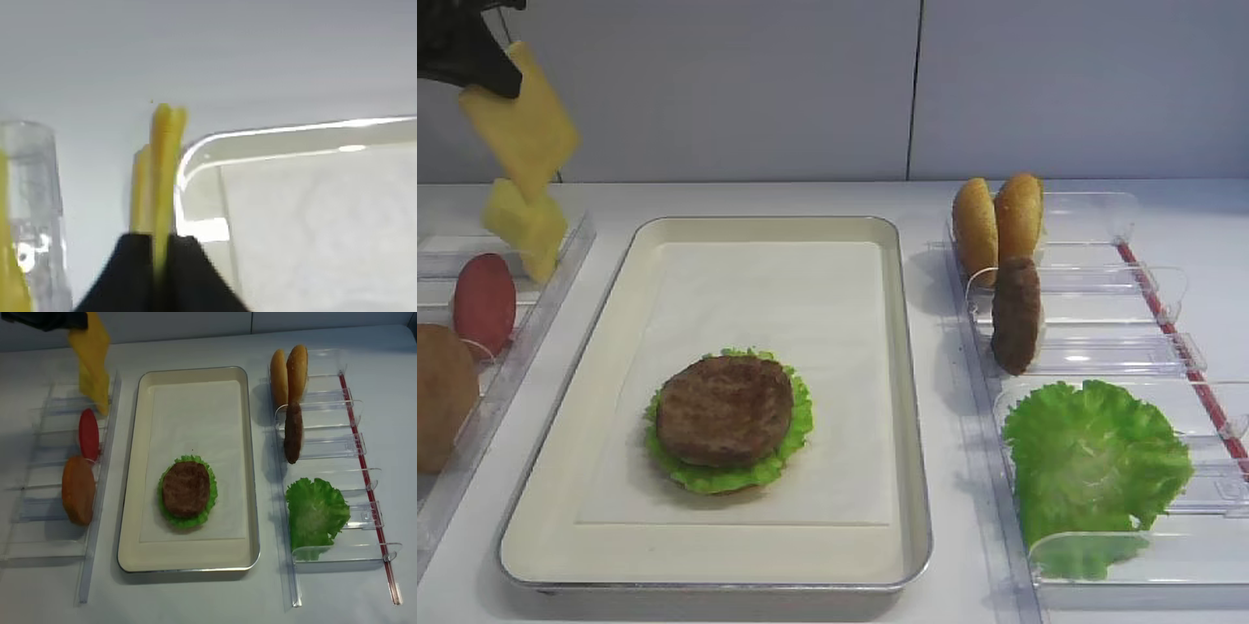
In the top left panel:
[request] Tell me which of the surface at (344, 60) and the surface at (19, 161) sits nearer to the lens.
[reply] The surface at (19, 161).
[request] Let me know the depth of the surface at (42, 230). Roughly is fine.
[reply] Approx. 30 cm.
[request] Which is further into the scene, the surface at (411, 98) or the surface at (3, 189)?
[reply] The surface at (411, 98).
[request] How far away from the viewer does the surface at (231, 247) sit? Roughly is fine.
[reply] Approx. 33 cm.
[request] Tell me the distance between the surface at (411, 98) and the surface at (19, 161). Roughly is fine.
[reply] Approx. 23 cm.
